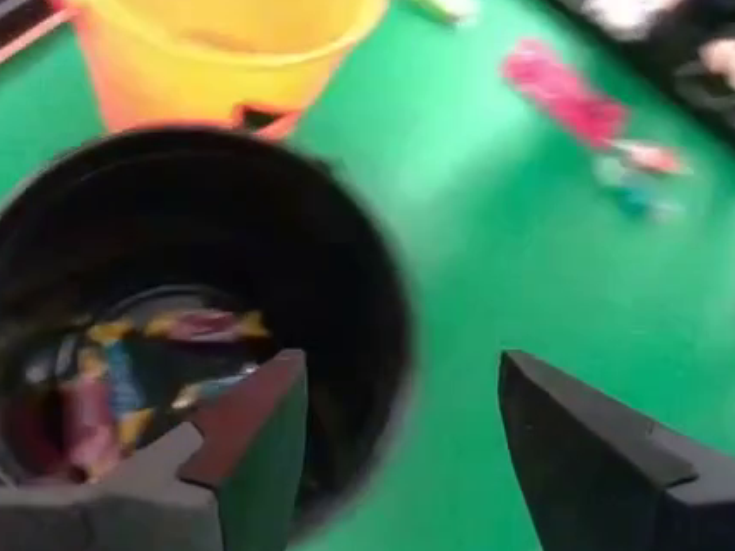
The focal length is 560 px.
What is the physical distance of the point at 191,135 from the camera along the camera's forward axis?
0.20 meters

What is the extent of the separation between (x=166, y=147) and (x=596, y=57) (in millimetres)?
451

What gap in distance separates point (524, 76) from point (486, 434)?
0.993 ft

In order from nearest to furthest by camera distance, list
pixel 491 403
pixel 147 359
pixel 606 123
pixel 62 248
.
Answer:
pixel 62 248, pixel 147 359, pixel 491 403, pixel 606 123

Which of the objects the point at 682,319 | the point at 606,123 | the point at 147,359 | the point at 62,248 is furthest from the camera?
the point at 606,123

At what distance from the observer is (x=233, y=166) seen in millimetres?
217

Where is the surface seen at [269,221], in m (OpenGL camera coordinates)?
(-0.042, 0.023, -0.240)

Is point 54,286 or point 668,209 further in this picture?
point 668,209

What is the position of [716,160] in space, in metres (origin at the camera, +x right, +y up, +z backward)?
(0.326, 0.107, -0.522)

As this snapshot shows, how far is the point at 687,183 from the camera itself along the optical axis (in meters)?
0.49

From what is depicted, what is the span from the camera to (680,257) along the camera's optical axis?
450mm

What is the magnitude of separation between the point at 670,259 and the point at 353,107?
0.907 feet

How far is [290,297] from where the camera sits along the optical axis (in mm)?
272

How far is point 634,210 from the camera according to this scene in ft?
1.48

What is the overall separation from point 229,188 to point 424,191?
18.4cm

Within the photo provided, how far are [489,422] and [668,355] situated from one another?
0.17 meters

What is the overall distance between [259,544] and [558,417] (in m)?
0.04

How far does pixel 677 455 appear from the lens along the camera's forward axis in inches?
2.57

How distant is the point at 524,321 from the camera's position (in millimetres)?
370

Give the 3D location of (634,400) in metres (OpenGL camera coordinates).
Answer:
(0.180, -0.084, -0.376)

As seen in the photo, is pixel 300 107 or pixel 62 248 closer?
pixel 62 248

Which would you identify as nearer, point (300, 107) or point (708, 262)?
point (300, 107)

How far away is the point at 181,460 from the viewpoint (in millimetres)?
63
